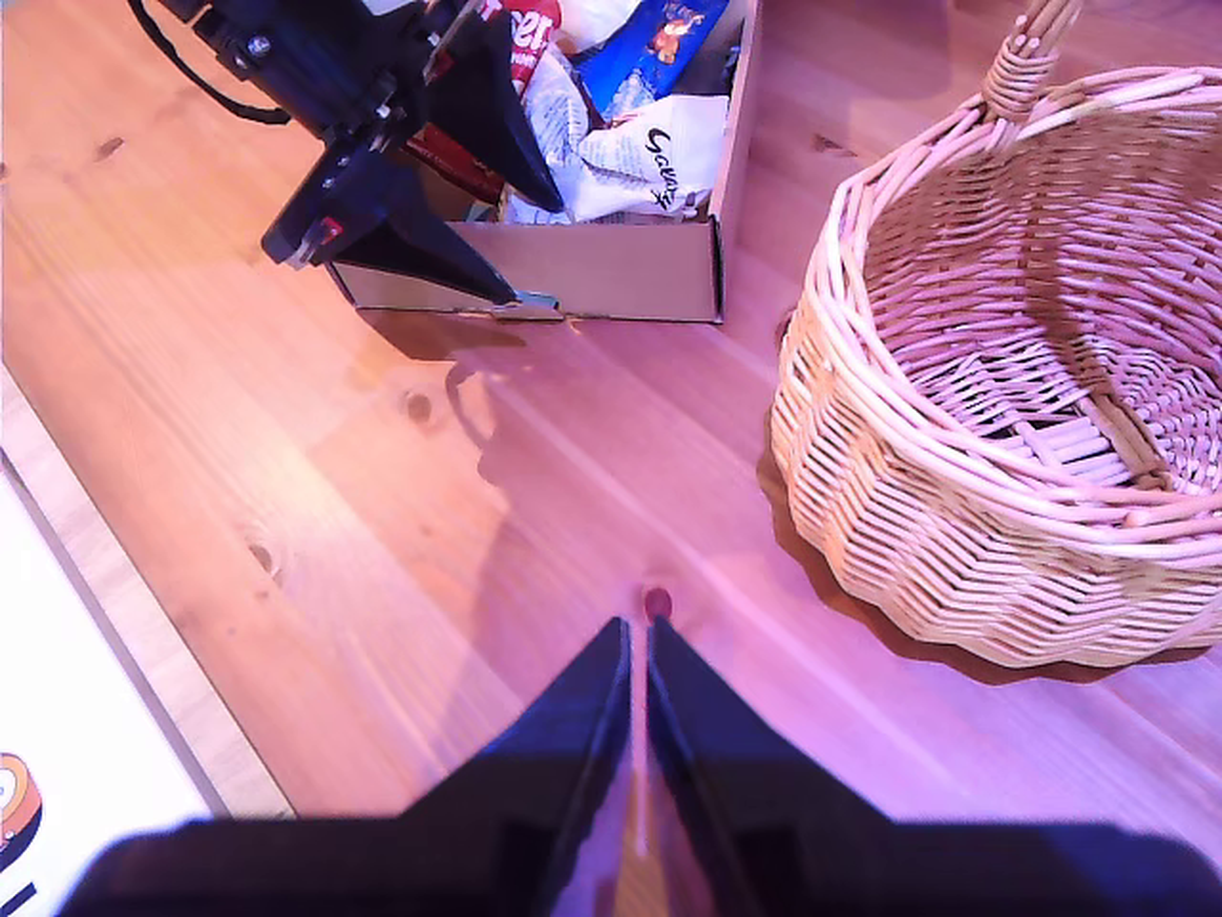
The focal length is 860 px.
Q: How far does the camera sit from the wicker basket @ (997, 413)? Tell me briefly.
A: The z-distance from the camera to the wicker basket @ (997, 413) is 14.2 inches.
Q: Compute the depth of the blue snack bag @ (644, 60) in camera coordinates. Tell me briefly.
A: The distance between the lens and the blue snack bag @ (644, 60) is 17.2 inches.
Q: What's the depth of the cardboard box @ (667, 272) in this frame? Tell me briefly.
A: The cardboard box @ (667, 272) has a depth from the camera of 15.3 inches.
